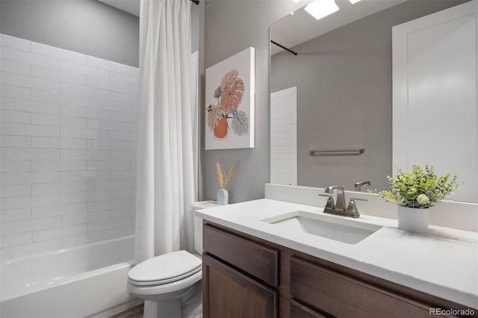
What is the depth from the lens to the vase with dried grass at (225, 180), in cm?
186.9
